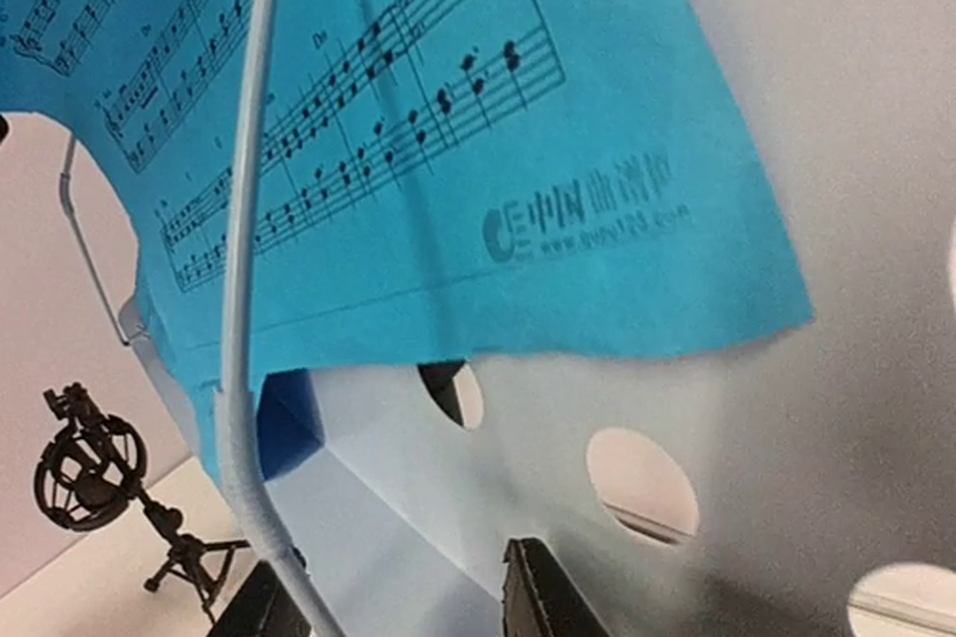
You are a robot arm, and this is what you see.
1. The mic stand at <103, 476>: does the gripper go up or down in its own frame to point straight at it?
Down
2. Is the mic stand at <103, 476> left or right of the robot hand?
Left
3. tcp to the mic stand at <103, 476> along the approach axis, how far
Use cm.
24.6 cm
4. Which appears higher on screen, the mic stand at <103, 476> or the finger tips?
The mic stand at <103, 476>
